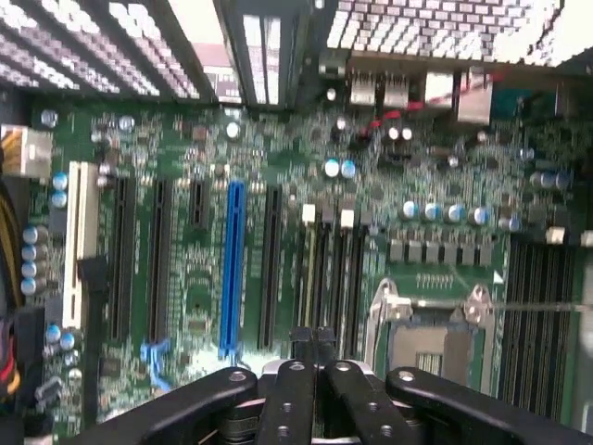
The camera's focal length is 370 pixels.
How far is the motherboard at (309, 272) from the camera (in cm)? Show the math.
True size: about 27.5 cm
Edge pixels: (23, 271), (512, 274)
Apparent size = sqrt((512 - 23)^2 + (274 - 271)^2) = 489 px
Distance = focal length * true size / apparent size = 370 * 27.5 / 489 = 20.8 cm
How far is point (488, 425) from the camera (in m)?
0.081
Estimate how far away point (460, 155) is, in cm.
21.0
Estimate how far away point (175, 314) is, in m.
0.206
